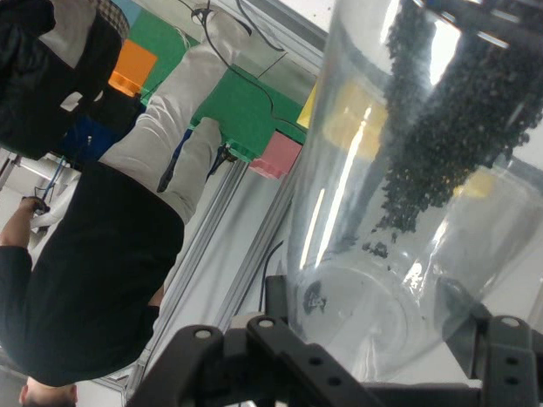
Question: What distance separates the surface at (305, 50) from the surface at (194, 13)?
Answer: approx. 1.31 meters

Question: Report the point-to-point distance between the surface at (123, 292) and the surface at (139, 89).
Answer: approx. 1.05 meters

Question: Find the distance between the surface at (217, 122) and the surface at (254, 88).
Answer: approx. 0.24 meters

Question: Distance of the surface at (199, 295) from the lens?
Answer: approx. 3.21 meters

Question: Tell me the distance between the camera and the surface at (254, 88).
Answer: approx. 2.40 meters

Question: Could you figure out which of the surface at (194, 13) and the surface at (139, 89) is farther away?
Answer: the surface at (139, 89)

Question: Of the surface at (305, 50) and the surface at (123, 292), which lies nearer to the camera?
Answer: the surface at (305, 50)

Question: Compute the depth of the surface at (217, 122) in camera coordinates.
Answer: approx. 2.35 meters

